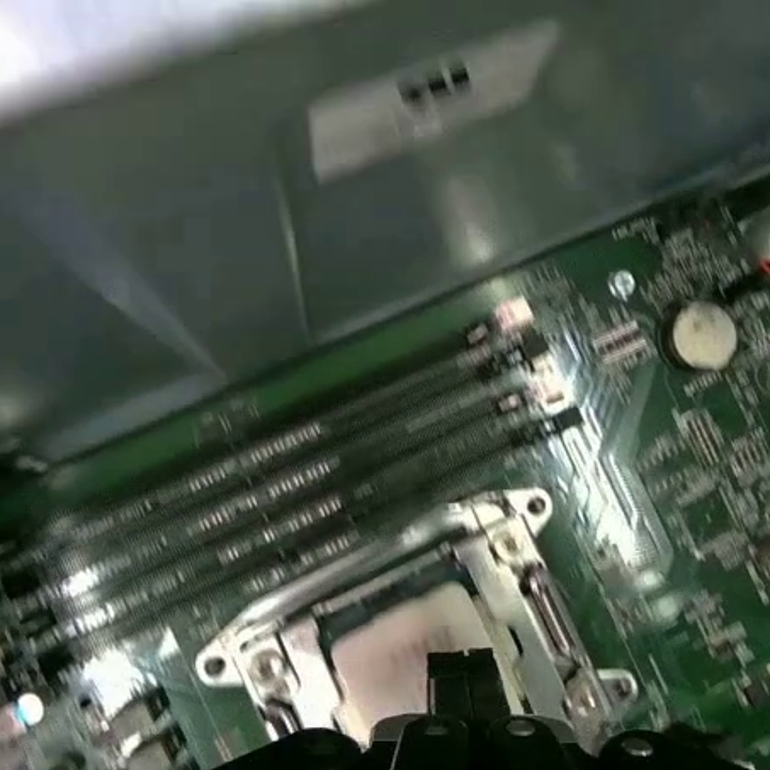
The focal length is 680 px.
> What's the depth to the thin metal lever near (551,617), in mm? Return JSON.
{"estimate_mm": 178}
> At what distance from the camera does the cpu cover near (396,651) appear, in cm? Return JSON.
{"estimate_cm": 17.1}
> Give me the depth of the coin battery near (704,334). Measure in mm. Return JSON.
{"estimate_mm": 194}
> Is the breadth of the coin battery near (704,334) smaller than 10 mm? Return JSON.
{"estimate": false}
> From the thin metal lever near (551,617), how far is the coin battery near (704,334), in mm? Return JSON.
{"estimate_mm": 91}
